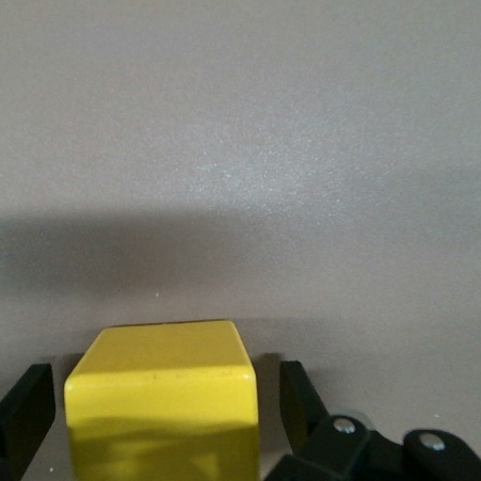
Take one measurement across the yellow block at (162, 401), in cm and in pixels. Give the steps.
True size ~ 5.0 cm
Edges: (65, 401), (256, 401)
Apparent size = 256 - 65 = 191 px
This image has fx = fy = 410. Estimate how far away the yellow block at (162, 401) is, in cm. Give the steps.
Distance from the camera = focal length * true size / apparent size = 410 * 5.0 / 191 = 10.7 cm
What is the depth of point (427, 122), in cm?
14.9
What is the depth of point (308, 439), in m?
0.106
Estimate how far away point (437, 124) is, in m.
0.149
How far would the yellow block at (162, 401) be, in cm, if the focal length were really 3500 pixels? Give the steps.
Distance from the camera = focal length * true size / apparent size = 3500 * 5.0 / 191 = 91.6 cm
